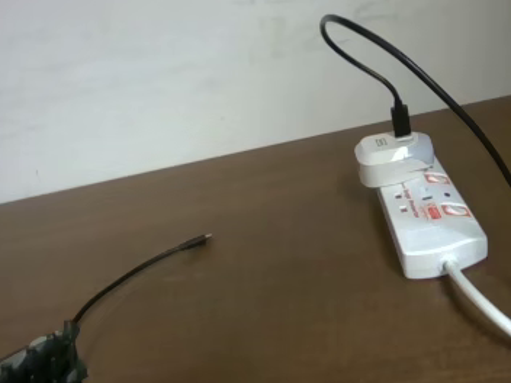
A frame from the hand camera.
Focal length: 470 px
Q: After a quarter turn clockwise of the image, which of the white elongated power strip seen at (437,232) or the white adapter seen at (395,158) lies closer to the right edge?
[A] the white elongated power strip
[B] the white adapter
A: [B] the white adapter
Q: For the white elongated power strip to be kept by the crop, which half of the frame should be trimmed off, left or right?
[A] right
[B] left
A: [B] left
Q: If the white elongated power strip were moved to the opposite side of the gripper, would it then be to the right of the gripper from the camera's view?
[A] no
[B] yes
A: [A] no
